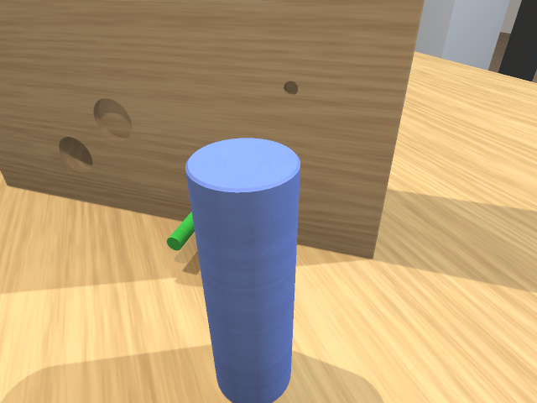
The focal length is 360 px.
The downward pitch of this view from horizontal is 33 deg.
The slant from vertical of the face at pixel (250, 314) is 0 deg.
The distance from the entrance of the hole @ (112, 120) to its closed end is 3 millimetres.
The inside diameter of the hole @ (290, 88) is 5 millimetres.
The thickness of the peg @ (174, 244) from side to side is 7 millimetres.
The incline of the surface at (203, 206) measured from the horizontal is 90 deg.
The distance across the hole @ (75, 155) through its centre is 19 millimetres.
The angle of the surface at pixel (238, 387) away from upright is 0 deg.
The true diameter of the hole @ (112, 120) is 20 millimetres.
